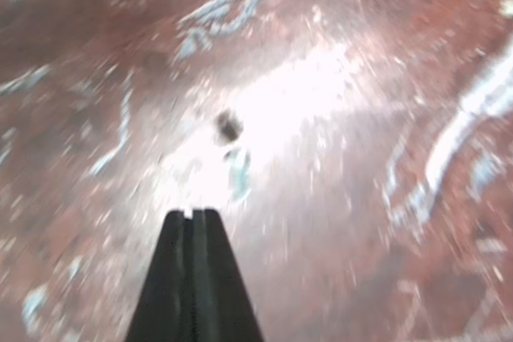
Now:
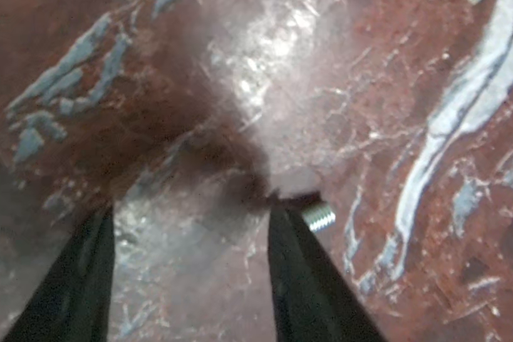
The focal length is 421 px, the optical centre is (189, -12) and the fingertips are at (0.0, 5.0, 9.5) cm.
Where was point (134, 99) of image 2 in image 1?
[258, 33]
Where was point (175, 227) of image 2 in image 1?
[266, 134]
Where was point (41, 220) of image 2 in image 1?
[182, 105]
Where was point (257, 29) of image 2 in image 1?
[348, 3]
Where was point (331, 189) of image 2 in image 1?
[381, 134]
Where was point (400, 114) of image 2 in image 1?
[441, 89]
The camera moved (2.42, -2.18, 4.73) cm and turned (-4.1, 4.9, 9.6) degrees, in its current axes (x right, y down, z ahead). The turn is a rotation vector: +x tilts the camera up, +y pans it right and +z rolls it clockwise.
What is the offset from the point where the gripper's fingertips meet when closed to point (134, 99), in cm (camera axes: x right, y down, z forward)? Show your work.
Match in image 1: (258, 33)
Lens distortion: small
Without the rotation = (258, 33) rotated by (4.1, -4.9, -9.6) degrees = (225, -6)
Parallax in y = -6 − 99 = -105 px
Pixels from centre = -6 − (-12) = 6 px
Depth = (focal length × move down − pixels from centre × move ahead) ÷ parallax = (421 × (-2.18) − 6 × 4.73) ÷ (-105) = (-917.78 − 28.38) ÷ (-105) = -946.16 ÷ (-105) = 9.0 cm
Right of the camera ≈ -1.2 cm
Down from the camera ≈ 2.2 cm
From the fingertips = (right, down, depth) − fingertips = (-1.2, 2.2, 9.0) − (0.0, 5.0, 9.5) = (-1.2, -2.8, -0.5) cm
Between the fingers? no
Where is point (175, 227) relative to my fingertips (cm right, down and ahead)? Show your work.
Match in image 1: (266, 134)
Lens distortion: small
Without the rotation = (266, 134) rotated by (4.1, -4.9, -9.6) degrees = (248, 88)
Parallax in y = 88 − 227 = -139 px
Pixels from centre = 88 − (-12) = 100 px
Depth = (focal length × move down − pixels from centre × move ahead) ÷ parallax = (421 × (-2.18) − 100 × 4.73) ÷ (-139) = (-917.78 − 473) ÷ (-139) = -1390.78 ÷ (-139) = 10.0 cm
Right of the camera ≈ -0.3 cm
Down from the camera ≈ 5.3 cm
From the fingertips = (right, down, depth) − fingertips = (-0.3, 5.3, 10.0) − (0.0, 5.0, 9.5) = (-0.3, 0.3, 0.5) cm
Between the fingers? yes
